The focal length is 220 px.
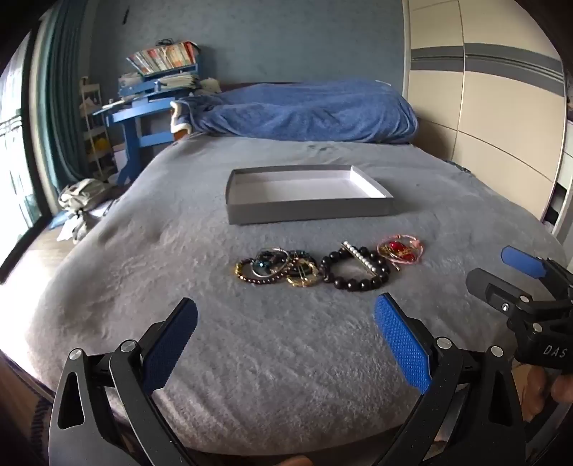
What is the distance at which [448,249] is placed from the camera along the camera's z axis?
0.289 meters

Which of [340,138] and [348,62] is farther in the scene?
[348,62]

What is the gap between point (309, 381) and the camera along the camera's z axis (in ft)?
0.482

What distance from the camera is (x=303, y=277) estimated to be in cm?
24.6

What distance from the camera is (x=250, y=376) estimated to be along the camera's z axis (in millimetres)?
149

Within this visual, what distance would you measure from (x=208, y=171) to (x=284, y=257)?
0.424 metres

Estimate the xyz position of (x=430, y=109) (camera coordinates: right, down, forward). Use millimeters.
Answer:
(1236, -1094, 1363)

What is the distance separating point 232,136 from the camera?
3.408 feet

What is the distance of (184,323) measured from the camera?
0.300 ft

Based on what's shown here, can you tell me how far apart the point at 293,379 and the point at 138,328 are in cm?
16.1

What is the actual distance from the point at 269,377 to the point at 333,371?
0.052 metres

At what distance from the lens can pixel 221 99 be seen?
1.173m

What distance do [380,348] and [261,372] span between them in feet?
0.344

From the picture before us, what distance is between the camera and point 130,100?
1053mm

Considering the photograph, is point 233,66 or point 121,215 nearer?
point 121,215

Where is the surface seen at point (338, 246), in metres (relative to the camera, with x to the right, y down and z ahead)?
(0.072, 0.013, 0.300)

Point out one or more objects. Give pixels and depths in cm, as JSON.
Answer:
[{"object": "jewelry", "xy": [328, 265], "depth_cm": 26.1}, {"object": "shallow tray", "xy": [308, 210], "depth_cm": 34.4}]

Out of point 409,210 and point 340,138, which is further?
point 340,138
